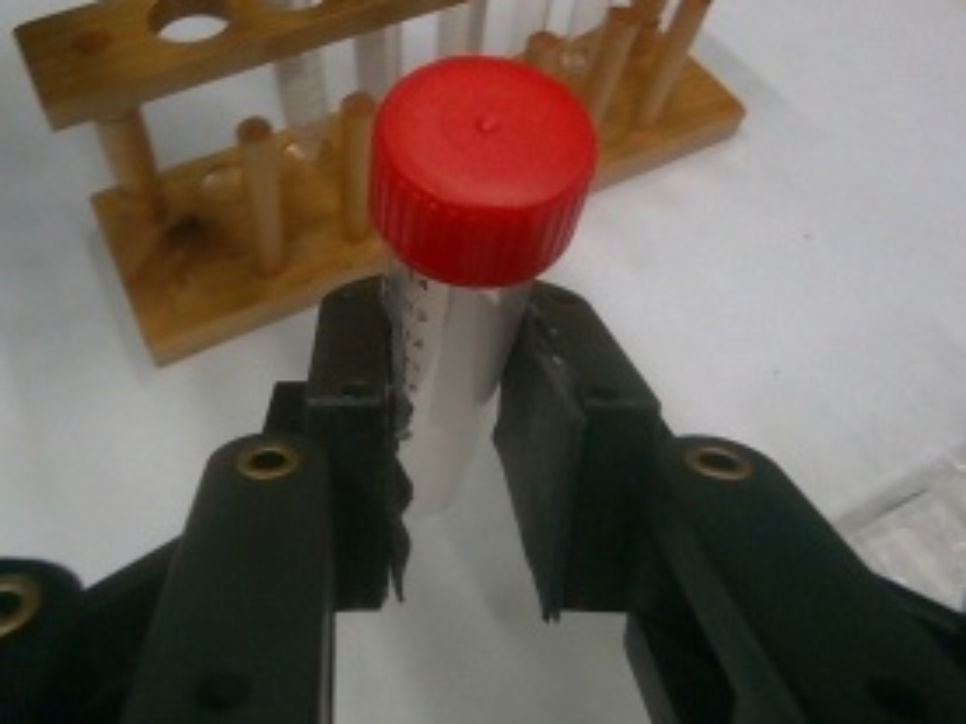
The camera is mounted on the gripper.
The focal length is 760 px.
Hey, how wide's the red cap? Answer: 1.6 cm
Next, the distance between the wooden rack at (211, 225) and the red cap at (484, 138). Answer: 21.0 cm
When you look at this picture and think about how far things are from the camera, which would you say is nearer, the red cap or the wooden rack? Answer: the red cap
